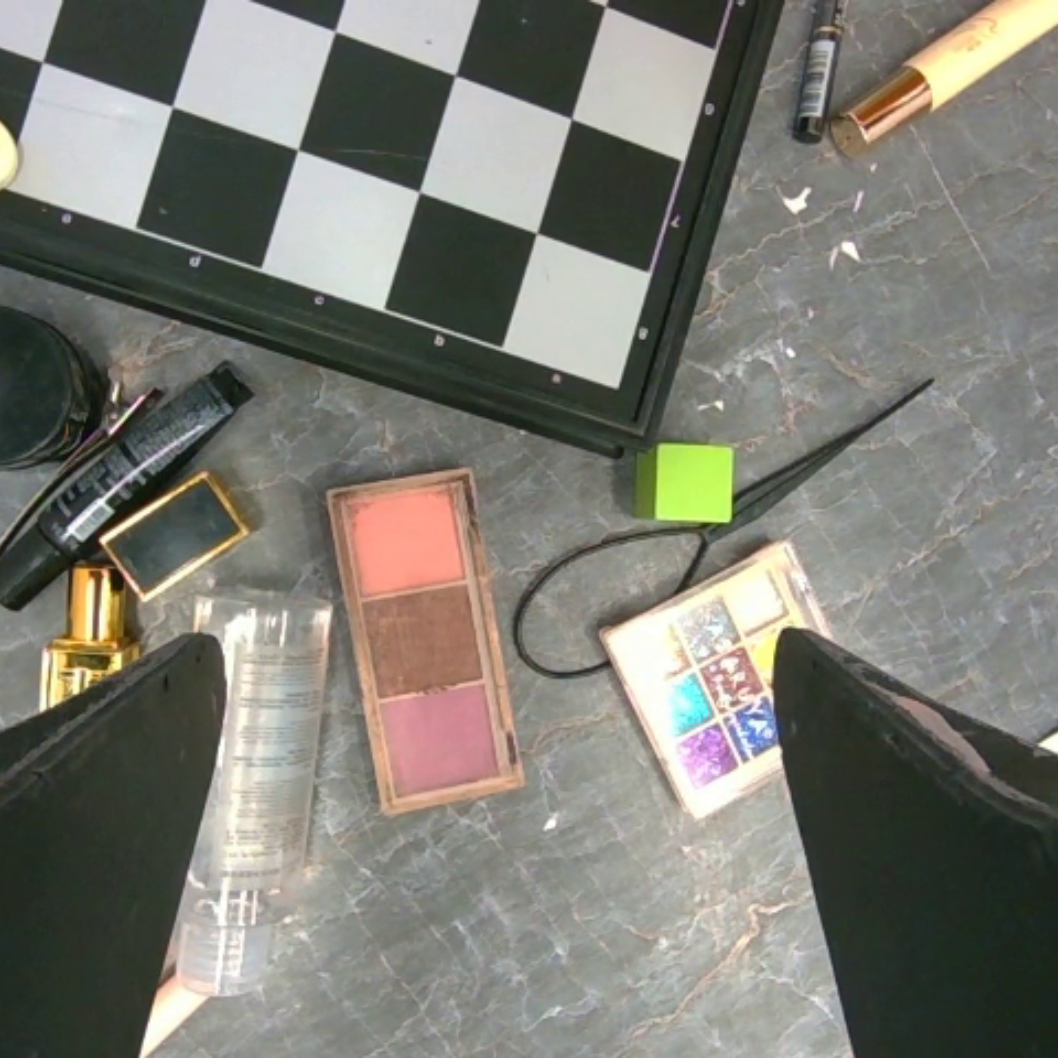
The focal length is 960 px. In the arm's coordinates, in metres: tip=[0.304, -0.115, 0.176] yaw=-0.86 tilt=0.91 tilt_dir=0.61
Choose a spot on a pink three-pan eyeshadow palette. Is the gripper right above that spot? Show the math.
Pink three-pan eyeshadow palette: pixel (424, 640)
Spot straight below the gripper: (438, 599)
Error right in the image ≈ -0.004 m
Error up in the image ≈ -0.012 m
Image right, in the arm's axes = (cos(yaw), sin(yaw)) = (cos(-0.86), sin(-0.86)) = (0.652, -0.758)
Image up, in the arm's axes = (-sin(yaw), cos(yaw)) = (0.758, 0.652)
Move = error right * image right + error up * image up = -0.004 * (0.652, -0.758) + (-0.012) * (0.758, 0.652) = (-0.012, -0.005) m
Target = tip + move = (0.304, -0.115) + (-0.012, -0.005) = (0.292, -0.120) m
Length of the move = sqrt((-0.012)^2 + (-0.005)^2) = 0.013 m
Lined up (within 0.02 m)? 0.013 < 0.02, so yes
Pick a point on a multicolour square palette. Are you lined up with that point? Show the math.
Multicolour square palette: pixel (713, 673)
Spot straight below the gripper: (438, 599)
Error right in the image ≈ 0.092 m
Error up in the image ≈ -0.026 m
Image right, in the arm's axes = (cos(yaw), sin(yaw)) = (cos(-0.86), sin(-0.86)) = (0.652, -0.758)
Image up, in the arm's axes = (-sin(yaw), cos(yaw)) = (0.758, 0.652)
Move = error right * image right + error up * image up = 0.092 * (0.652, -0.758) + (-0.026) * (0.758, 0.652) = (0.040, -0.087) m
Target = tip + move = (0.304, -0.115) + (0.040, -0.087) = (0.344, -0.202) m
Length of the move = sqrt(0.040^2 + (-0.087)^2) = 0.096 m
Lined up (within 0.02 m)? 0.096 >= 0.02, so no
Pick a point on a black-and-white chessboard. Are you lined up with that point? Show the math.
Black-and-white chessboard: pixel (219, 133)
Spot straight below the gripper: (438, 599)
Error right in the image ≈ -0.062 m
Error up in the image ≈ 0.132 m
Image right, in the arm's axes = (cos(yaw), sin(yaw)) = (cos(-0.86), sin(-0.86)) = (0.652, -0.758)
Image up, in the arm's axes = (-sin(yaw), cos(yaw)) = (0.758, 0.652)
Move = error right * image right + error up * image up = -0.062 * (0.652, -0.758) + 0.132 * (0.758, 0.652) = (0.060, 0.133) m
Target = tip + move = (0.304, -0.115) + (0.060, 0.133) = (0.364, 0.018) m
Length of the move = sqrt(0.060^2 + 0.133^2) = 0.146 m
Lined up (within 0.02 m)? 0.146 >= 0.02, so no
